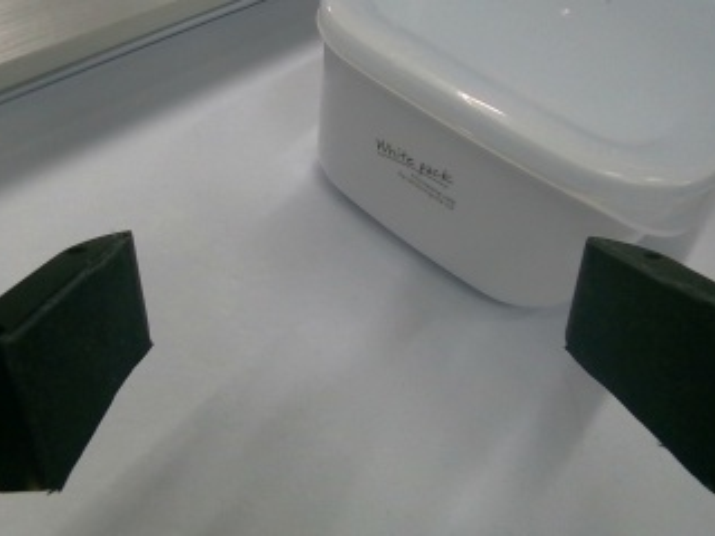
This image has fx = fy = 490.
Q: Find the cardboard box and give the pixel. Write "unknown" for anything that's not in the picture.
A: unknown
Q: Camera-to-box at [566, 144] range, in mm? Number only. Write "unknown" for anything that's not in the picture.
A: 113
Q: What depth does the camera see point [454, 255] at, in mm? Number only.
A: 158
